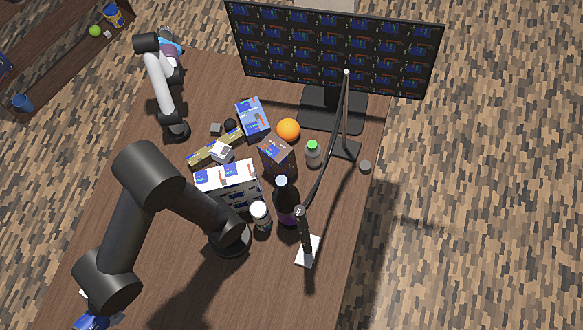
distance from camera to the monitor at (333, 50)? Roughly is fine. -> 1.4m.
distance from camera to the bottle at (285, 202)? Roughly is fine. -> 1.3m.
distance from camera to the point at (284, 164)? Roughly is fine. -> 1.5m.
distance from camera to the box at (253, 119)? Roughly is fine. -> 1.6m.
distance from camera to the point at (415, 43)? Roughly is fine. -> 1.3m.
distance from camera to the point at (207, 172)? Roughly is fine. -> 1.4m.
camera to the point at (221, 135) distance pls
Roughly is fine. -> 1.7m.
